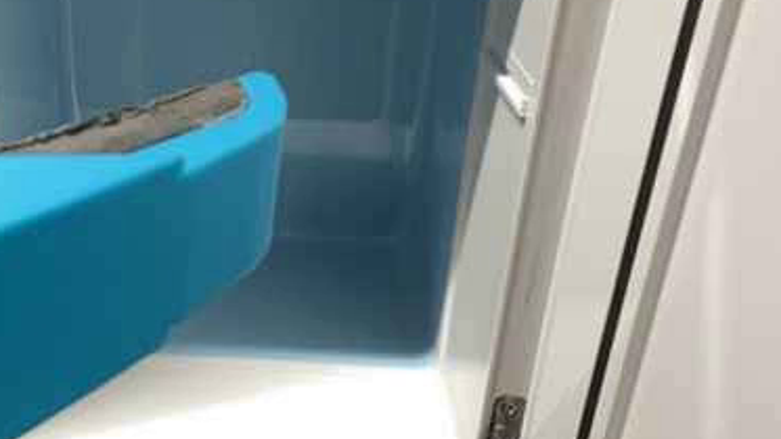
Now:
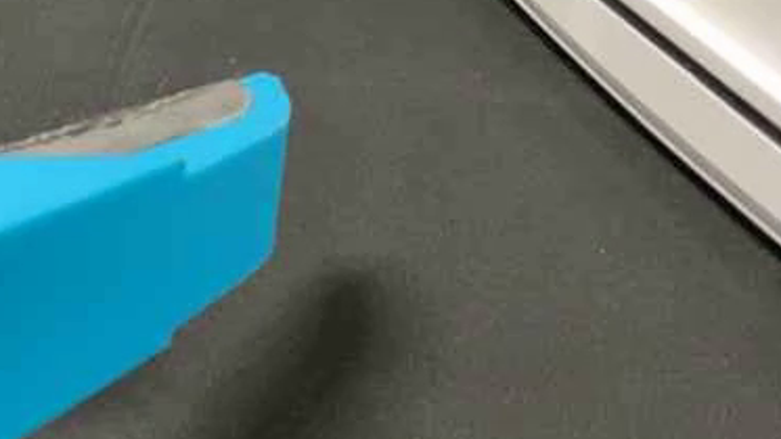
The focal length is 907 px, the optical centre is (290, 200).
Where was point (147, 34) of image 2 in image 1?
out of view
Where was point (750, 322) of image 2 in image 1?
out of view
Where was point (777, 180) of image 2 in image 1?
out of view
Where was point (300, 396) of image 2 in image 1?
out of view
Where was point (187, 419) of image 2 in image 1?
out of view
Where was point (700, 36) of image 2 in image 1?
out of view
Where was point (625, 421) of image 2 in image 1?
out of view
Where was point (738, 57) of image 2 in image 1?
out of view
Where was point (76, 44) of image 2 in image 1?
out of view
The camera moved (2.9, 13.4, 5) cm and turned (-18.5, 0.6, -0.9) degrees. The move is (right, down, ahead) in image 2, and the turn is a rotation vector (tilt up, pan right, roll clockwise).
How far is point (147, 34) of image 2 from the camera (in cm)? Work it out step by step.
Match in image 1: out of view, so can't triangulate
Estimated depth ~ 28.5 cm
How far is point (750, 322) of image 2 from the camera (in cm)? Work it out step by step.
Match in image 1: out of view, so can't triangulate
Estimated depth ~ 21.2 cm
